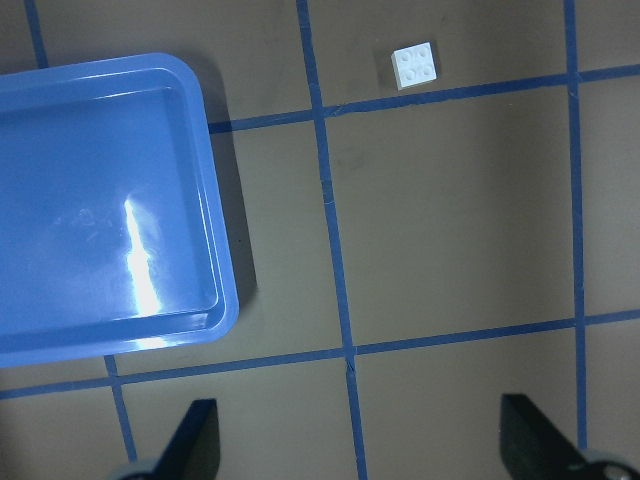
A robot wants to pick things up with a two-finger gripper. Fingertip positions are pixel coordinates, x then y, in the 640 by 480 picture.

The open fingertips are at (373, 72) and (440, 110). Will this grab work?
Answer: No

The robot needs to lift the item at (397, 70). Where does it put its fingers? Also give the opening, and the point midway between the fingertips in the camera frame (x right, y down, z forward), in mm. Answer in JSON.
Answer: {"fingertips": [[382, 75], [440, 60]], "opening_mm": 55, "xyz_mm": [78, -155, 423]}

